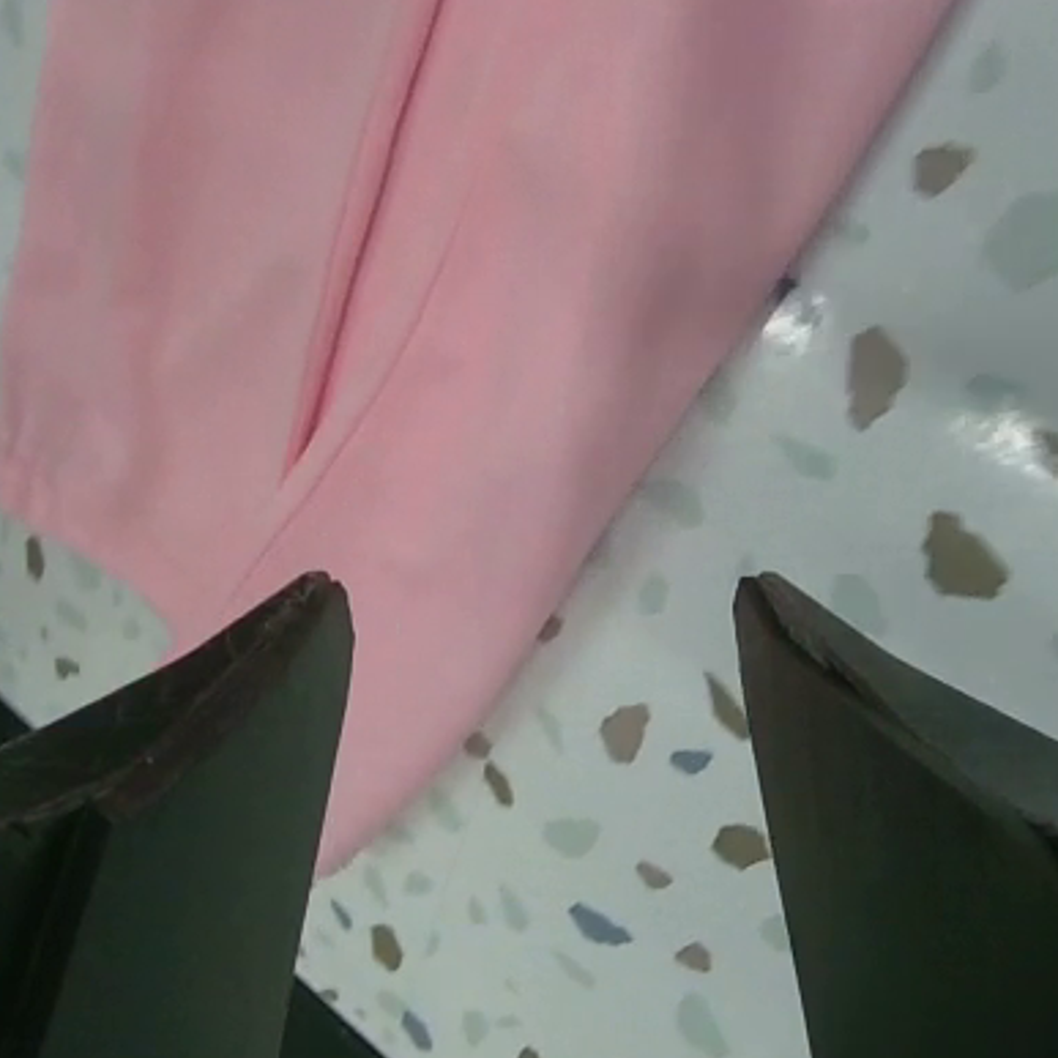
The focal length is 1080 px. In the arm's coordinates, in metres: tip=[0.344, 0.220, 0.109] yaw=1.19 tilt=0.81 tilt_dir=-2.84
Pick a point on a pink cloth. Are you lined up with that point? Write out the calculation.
Pink cloth: pixel (457, 102)
Spot straight below the gripper: (800, 438)
Error right in the image ≈ -0.085 m
Error up in the image ≈ 0.069 m
Image right, in the arm's axes = (cos(yaw), sin(yaw)) = (cos(1.19), sin(1.19)) = (0.372, 0.928)
Image up, in the arm's axes = (-sin(yaw), cos(yaw)) = (-0.928, 0.372)
Move = error right * image right + error up * image up = -0.085 * (0.372, 0.928) + 0.069 * (-0.928, 0.372) = (-0.096, -0.053) m
New position = tip + move = (0.344, 0.220) + (-0.096, -0.053) = (0.248, 0.167) m
Length of the move = sqrt((-0.096)^2 + (-0.053)^2) = 0.110 m
Lined up (within 0.02 m)? 0.110 >= 0.02, so no
